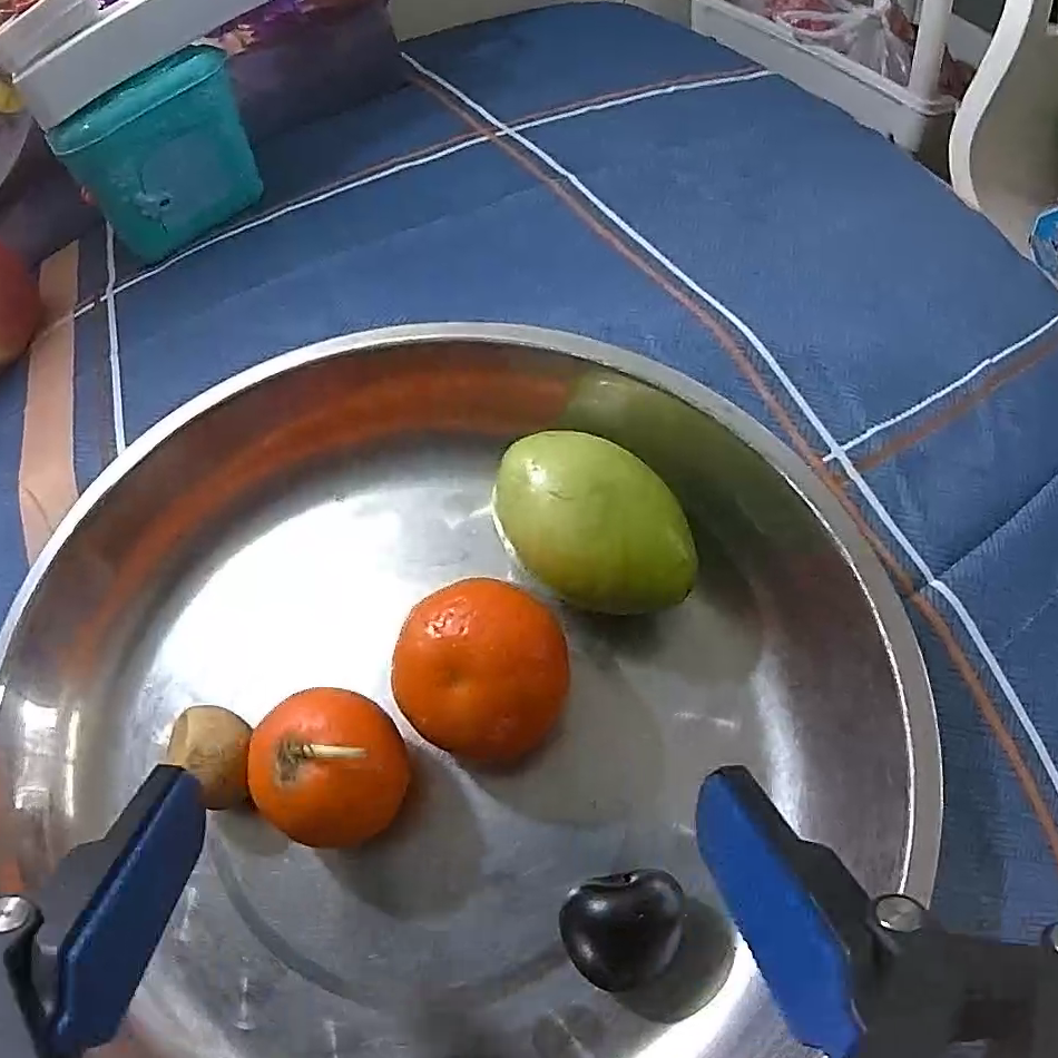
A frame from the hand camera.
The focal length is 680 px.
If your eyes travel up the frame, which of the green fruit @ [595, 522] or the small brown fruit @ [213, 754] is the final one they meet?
the green fruit

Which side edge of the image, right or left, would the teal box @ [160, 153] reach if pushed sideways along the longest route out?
right

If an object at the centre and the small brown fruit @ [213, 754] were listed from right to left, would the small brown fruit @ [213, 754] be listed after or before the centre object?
after

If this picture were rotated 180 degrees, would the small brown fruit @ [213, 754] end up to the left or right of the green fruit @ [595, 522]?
right

